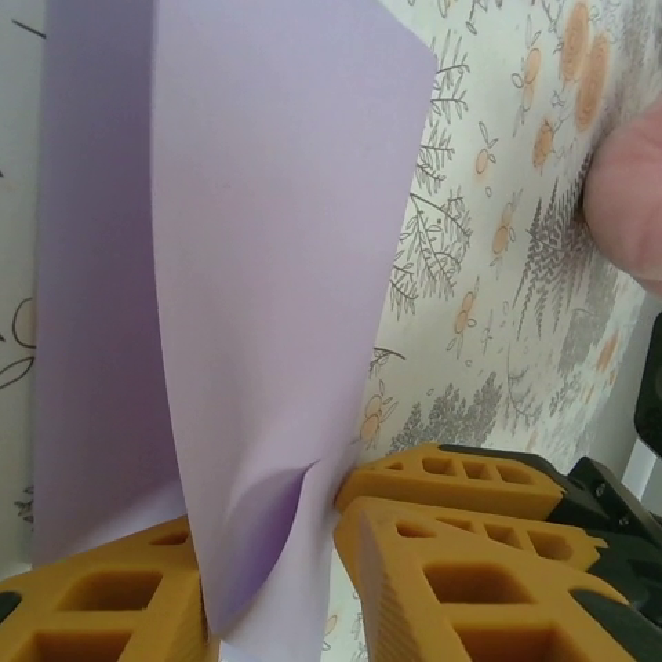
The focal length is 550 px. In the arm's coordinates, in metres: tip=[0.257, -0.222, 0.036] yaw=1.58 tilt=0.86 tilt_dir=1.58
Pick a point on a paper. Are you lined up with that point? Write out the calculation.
Paper: pixel (291, 104)
Where the gripper would land if lowered vertically: (218, 486)
Error right in the picture ≈ 0.030 m
Error up in the picture ≈ 0.067 m
Picture right, in the arm's axes = (cos(yaw), sin(yaw)) = (cos(1.58), sin(1.58)) = (-0.009, 1.000)
Picture up, in the arm's axes = (-sin(yaw), cos(yaw)) = (-1.000, -0.009)
Move = error right · picture right + error up · picture up = 0.030 · (-0.009, 1.000) + 0.067 · (-1.000, -0.009) = (-0.067, 0.029) m
Goal = tip + move = (0.257, -0.222) + (-0.067, 0.029) = (0.190, -0.193) m
Length of the move = √((-0.067)² + 0.029²) = 0.073 m
Lined up (within 0.02 m)? 0.073 ≥ 0.02, so no
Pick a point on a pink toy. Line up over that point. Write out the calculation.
Pink toy: pixel (655, 186)
Where the gripper would land if lowered vertically: (218, 486)
Error right in the picture ≈ 0.247 m
Error up in the picture ≈ 0.022 m
Picture right, in the arm's axes = (cos(yaw), sin(yaw)) = (cos(1.58), sin(1.58)) = (-0.009, 1.000)
Picture up, in the arm's axes = (-sin(yaw), cos(yaw)) = (-1.000, -0.009)
Move = error right · picture right + error up · picture up = 0.247 · (-0.009, 1.000) + 0.022 · (-1.000, -0.009) = (-0.024, 0.247) m
Goal = tip + move = (0.257, -0.222) + (-0.024, 0.247) = (0.233, 0.025) m
Length of the move = √((-0.024)² + 0.247²) = 0.248 m
Lined up to begin with (within 0.02 m)? 0.248 ≥ 0.02, so no
